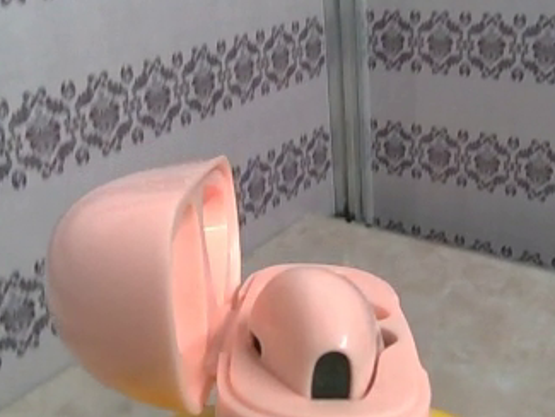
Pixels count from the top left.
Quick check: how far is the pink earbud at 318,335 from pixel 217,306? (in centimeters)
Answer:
Approximately 2.1 centimetres.
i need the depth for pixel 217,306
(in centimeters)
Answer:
Approximately 7.7 centimetres.
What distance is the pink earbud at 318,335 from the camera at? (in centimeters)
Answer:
Approximately 5.8 centimetres.
